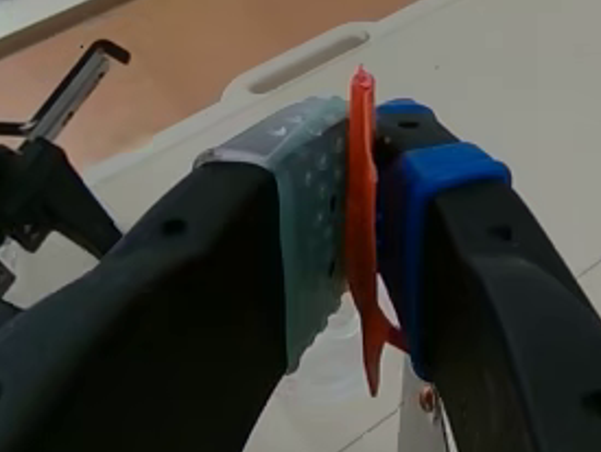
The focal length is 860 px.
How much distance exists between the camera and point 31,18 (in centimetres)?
108.3

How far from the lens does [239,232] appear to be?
0.320ft

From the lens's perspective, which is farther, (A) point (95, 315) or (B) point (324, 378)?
(B) point (324, 378)

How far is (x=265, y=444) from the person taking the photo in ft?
1.546

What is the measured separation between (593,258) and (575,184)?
58 mm

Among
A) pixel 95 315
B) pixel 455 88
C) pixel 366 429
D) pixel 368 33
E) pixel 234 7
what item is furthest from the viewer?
pixel 234 7

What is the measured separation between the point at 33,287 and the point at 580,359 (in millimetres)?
524

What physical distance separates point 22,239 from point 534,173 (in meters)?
0.340

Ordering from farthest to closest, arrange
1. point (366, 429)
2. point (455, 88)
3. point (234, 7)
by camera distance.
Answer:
point (234, 7) → point (455, 88) → point (366, 429)

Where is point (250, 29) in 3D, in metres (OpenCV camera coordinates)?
(-0.059, -0.235, 1.027)

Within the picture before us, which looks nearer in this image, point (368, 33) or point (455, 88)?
point (455, 88)

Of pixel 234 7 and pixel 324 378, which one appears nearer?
pixel 324 378

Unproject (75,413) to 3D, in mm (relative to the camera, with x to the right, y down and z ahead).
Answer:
(-17, 14, 73)

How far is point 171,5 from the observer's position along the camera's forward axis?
42.44 inches

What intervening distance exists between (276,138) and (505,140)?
478 mm

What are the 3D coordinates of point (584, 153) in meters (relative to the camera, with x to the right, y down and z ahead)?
(0.188, -0.047, 0.549)

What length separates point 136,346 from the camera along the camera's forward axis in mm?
81

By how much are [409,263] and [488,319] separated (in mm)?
28

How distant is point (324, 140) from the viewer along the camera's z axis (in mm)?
117

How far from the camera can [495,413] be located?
77 mm

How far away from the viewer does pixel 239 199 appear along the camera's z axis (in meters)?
0.100

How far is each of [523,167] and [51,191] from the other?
13.25 inches

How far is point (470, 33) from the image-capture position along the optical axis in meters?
0.639
